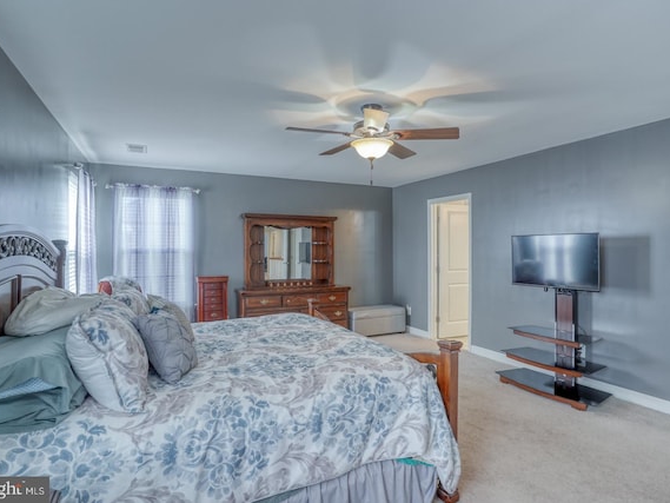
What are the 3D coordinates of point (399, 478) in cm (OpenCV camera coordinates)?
(33, 114, 195)

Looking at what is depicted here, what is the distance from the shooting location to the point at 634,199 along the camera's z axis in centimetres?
337

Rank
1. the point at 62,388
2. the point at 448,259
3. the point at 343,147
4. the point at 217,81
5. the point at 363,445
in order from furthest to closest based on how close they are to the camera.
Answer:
the point at 448,259, the point at 343,147, the point at 217,81, the point at 363,445, the point at 62,388

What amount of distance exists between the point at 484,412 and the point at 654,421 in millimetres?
1289

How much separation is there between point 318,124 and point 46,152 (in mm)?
1994

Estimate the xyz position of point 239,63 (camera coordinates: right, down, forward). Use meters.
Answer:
(-0.54, -1.06, 2.22)

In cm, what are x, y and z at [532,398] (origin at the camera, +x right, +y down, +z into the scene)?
(181, 134, 353)

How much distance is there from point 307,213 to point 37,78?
12.5 ft

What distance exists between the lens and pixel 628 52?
6.72 ft

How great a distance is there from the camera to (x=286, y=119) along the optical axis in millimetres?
3162

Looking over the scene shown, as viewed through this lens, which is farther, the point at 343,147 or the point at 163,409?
the point at 343,147

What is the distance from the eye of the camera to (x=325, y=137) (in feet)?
11.9

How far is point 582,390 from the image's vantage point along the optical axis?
3560mm

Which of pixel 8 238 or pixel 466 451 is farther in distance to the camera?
pixel 466 451

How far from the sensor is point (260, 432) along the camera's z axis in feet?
5.57

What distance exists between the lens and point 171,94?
2.68m

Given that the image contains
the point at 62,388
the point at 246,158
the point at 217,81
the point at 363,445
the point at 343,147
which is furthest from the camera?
the point at 246,158

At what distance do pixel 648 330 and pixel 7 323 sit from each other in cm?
444

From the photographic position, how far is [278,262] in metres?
5.61

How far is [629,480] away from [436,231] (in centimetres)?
392

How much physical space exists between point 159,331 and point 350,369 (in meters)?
0.98

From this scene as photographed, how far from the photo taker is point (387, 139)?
2.82 metres

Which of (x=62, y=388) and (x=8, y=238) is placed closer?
(x=62, y=388)
